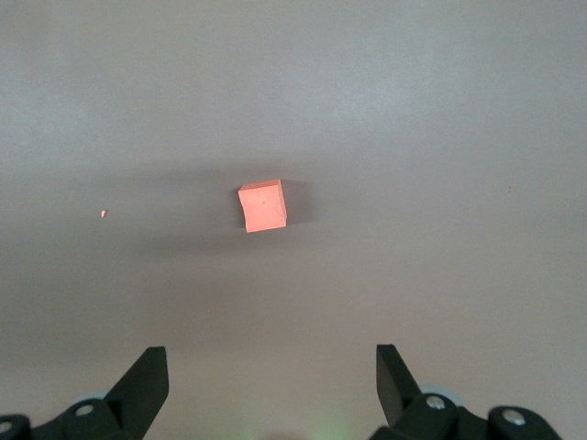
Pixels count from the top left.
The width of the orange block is 6.0 cm.
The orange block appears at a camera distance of 50.8 cm.
